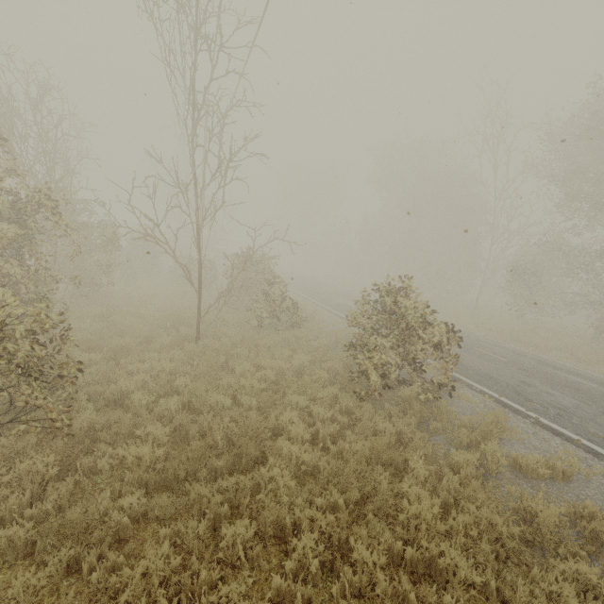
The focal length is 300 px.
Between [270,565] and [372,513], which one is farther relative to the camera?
[372,513]

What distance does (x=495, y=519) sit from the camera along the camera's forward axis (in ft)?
13.8

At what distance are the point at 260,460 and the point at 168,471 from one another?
1682 mm

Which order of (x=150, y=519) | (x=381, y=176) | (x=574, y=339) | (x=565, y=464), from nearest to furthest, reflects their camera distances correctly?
(x=150, y=519) < (x=565, y=464) < (x=574, y=339) < (x=381, y=176)

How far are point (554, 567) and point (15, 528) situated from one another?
22.3 ft

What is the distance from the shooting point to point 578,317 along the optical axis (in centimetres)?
2991

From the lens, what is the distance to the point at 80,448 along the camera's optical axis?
15.6 feet

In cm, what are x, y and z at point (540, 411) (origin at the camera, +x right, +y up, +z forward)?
(658, -304, 834)

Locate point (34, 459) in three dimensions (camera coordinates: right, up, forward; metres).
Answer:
(-3.70, -2.17, 4.17)

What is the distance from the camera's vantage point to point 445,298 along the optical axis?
101ft

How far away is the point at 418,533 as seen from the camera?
4.22m

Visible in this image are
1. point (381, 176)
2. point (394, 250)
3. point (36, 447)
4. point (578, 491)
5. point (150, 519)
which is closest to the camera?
point (150, 519)

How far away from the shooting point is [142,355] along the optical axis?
8.90 m

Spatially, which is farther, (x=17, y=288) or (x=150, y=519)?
(x=17, y=288)

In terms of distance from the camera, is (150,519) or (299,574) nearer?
(299,574)

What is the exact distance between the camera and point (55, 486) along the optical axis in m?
4.16

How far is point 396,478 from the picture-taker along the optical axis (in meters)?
5.64

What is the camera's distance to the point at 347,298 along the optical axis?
77.9 feet

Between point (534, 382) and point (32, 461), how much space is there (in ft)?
43.4
